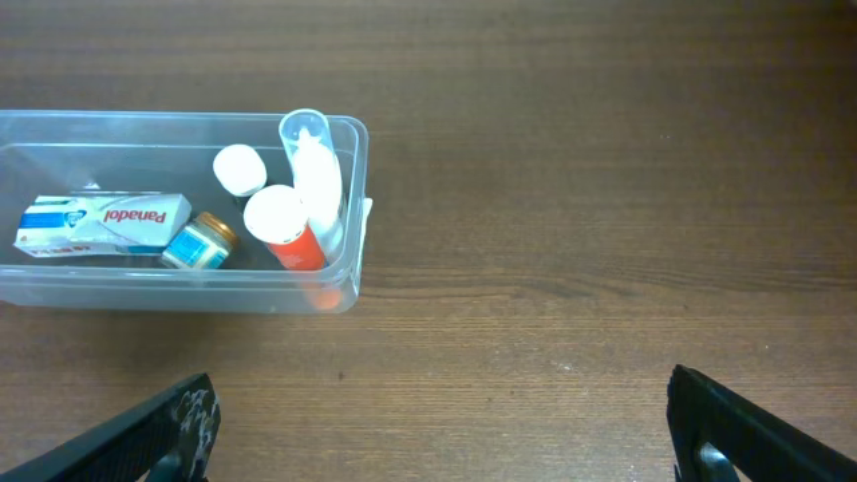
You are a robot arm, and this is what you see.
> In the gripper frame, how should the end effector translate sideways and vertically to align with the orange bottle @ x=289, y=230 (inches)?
3 in left, 1 in down.
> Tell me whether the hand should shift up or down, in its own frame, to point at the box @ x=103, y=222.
Down.
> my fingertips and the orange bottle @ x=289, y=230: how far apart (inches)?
7 in.
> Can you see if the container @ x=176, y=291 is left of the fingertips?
Yep.
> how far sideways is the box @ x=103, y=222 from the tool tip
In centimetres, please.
27 cm left.
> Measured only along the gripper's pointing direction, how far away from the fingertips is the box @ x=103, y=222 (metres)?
0.26 m.
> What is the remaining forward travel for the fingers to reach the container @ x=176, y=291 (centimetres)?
19 cm.
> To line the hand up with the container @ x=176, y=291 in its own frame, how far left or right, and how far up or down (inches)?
7 in left, 4 in down.
